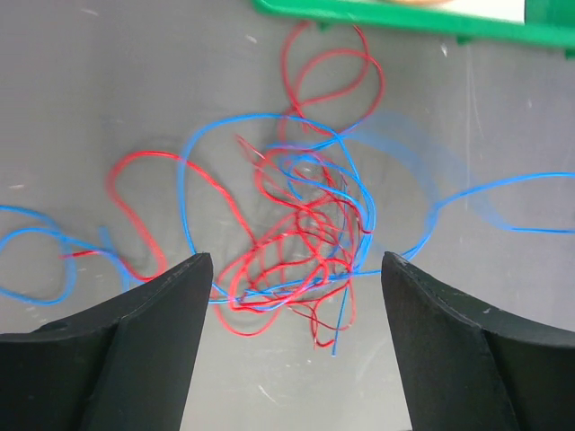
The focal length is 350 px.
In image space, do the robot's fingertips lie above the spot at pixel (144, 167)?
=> no
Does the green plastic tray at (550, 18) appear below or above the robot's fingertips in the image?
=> above
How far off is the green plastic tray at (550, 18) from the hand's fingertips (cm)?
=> 35.6 cm
